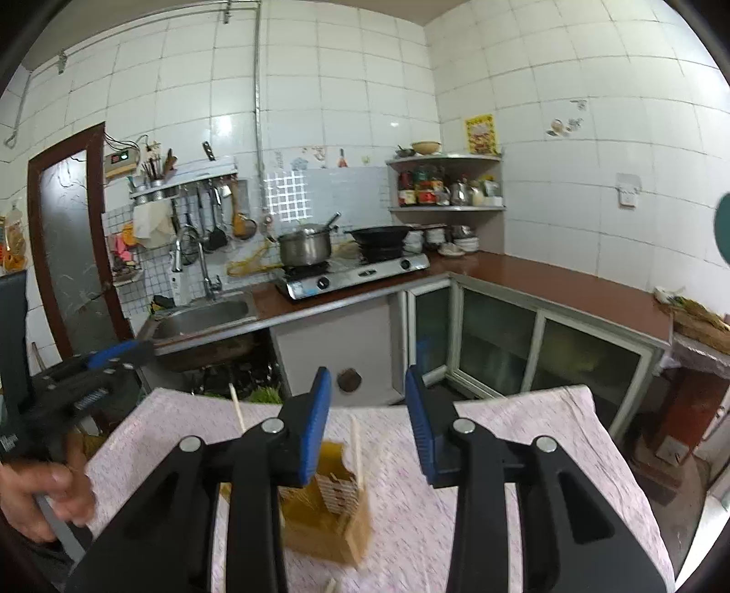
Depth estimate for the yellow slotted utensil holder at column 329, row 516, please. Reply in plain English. Maybe 0.30 metres.
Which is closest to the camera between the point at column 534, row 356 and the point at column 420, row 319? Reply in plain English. That would be the point at column 534, row 356.
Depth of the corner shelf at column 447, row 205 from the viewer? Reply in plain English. 1.57 metres.
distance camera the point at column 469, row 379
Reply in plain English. Somewhere near 1.46 metres.
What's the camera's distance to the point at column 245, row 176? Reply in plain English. Roughly 1.30 metres from the viewpoint.
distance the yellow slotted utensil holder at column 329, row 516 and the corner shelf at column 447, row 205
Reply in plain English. It comes to 1.63 metres.
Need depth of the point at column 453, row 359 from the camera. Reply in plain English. About 1.53 metres.
